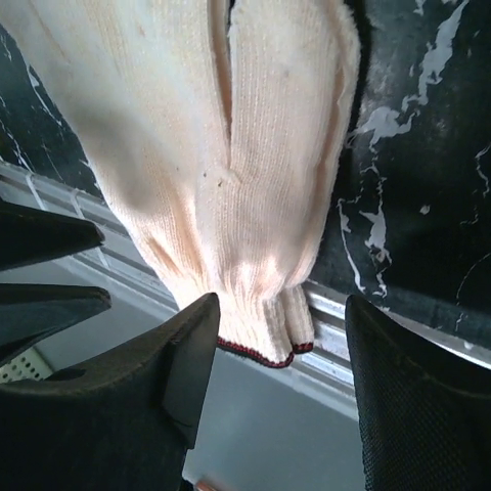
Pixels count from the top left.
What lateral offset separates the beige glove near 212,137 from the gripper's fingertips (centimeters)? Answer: left by 2.3 cm
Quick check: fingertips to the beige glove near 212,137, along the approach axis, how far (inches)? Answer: 1.3 in
